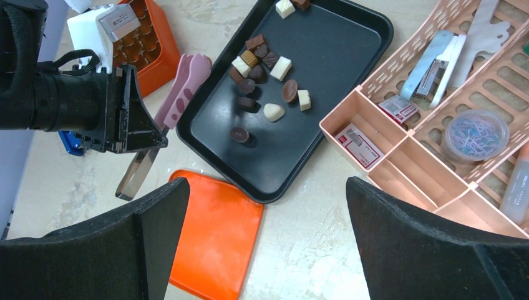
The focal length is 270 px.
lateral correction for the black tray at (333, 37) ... Right.
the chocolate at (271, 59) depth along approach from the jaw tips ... 33cm.
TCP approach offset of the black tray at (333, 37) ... 35cm.
